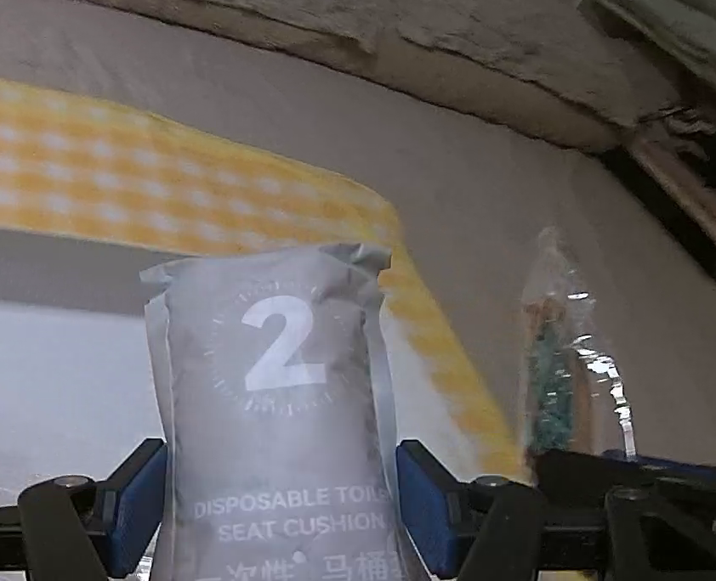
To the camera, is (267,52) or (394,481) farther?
(267,52)

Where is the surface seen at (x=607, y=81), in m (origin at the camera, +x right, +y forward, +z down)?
(0.566, 1.288, -0.463)

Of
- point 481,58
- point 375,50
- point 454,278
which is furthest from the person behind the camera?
point 481,58

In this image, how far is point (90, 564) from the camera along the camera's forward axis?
0.236ft

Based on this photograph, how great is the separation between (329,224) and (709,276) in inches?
41.32

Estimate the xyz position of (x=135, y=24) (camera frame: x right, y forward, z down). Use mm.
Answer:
(-274, 720, -342)

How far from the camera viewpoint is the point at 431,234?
68.4 centimetres

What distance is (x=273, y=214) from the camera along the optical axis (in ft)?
1.788

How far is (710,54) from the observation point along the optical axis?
1.187 metres

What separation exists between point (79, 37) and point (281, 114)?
25.2 cm

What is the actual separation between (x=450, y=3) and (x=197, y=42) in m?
0.504

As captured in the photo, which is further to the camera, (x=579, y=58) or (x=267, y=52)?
(x=579, y=58)

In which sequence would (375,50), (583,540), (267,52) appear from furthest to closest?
(375,50), (267,52), (583,540)

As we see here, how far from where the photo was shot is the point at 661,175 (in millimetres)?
1373

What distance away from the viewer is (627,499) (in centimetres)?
9.4

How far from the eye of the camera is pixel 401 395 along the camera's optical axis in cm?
40.1

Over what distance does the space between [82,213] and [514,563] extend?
401mm

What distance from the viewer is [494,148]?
1.071m

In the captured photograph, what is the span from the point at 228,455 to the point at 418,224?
0.575m

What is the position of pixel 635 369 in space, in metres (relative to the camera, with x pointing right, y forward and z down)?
(0.338, 0.712, 0.093)

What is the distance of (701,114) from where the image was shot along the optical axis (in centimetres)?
142.8

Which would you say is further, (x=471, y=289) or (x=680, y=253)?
(x=680, y=253)

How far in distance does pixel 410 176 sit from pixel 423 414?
45.3 centimetres
